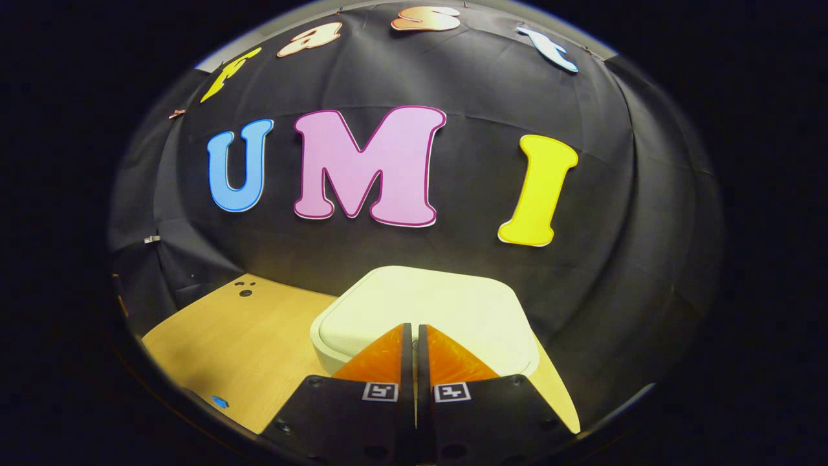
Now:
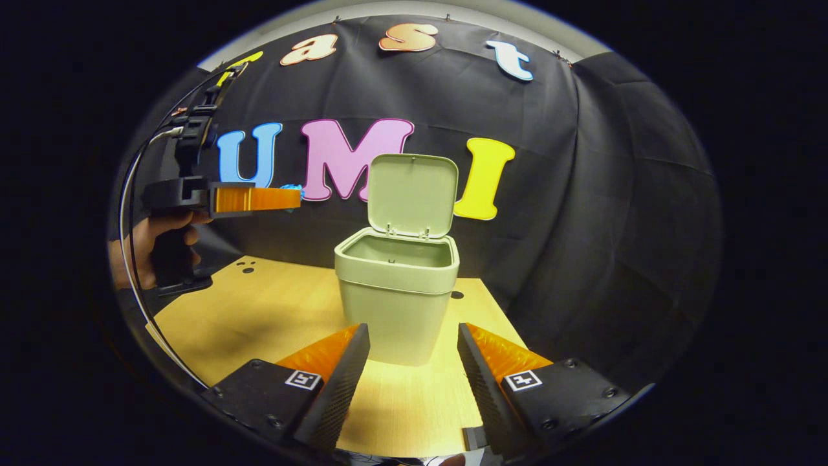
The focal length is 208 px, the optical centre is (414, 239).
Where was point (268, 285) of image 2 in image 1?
[267, 312]
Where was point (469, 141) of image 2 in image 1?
[523, 139]
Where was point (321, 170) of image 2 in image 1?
[319, 178]
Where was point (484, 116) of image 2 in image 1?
[536, 108]
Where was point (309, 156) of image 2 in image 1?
[304, 160]
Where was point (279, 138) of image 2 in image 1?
[270, 138]
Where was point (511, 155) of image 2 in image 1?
[574, 160]
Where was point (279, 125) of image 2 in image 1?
[270, 122]
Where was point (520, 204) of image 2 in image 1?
[579, 224]
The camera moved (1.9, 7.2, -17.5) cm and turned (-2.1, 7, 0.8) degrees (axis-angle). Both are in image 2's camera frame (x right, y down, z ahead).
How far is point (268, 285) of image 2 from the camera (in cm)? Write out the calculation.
In image 1: (267, 312)
Lens distortion: too large to triangulate
Depth by eye ≈ 61.0 cm
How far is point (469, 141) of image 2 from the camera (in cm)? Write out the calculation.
In image 1: (523, 139)
Lens distortion: too large to triangulate
Depth by eye ≈ 54.3 cm
